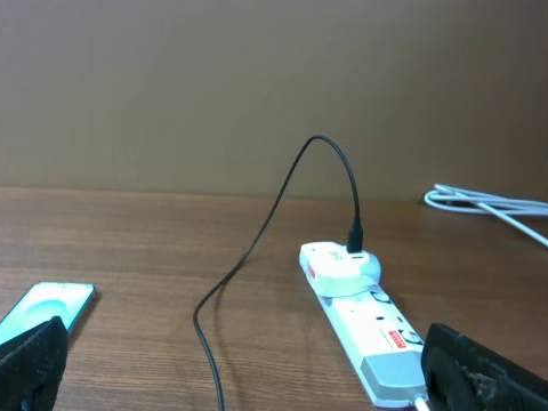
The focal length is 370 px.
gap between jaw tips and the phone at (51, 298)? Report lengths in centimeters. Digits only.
34.5

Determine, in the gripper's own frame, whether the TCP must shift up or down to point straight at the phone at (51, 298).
down

